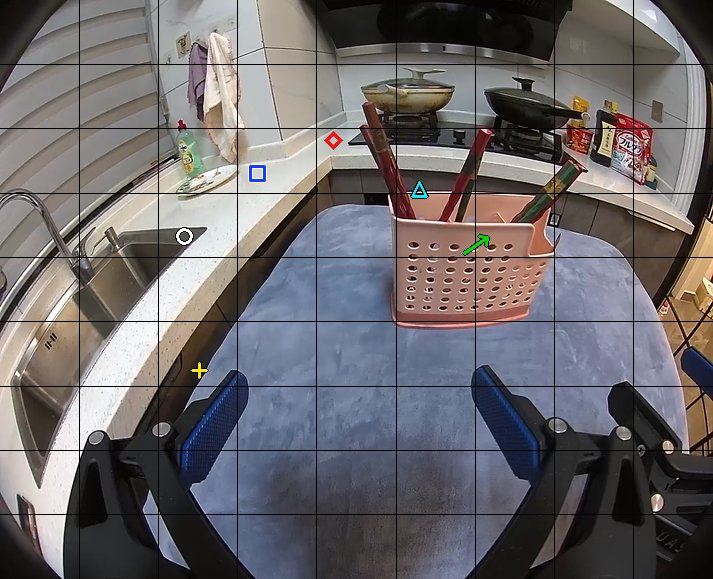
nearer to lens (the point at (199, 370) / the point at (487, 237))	point at (487, 237)
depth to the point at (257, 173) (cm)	66
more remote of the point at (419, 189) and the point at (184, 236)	point at (419, 189)
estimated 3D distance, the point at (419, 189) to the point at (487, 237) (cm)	52
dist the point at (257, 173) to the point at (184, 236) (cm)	30
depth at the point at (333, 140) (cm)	82
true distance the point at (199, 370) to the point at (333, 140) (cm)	79
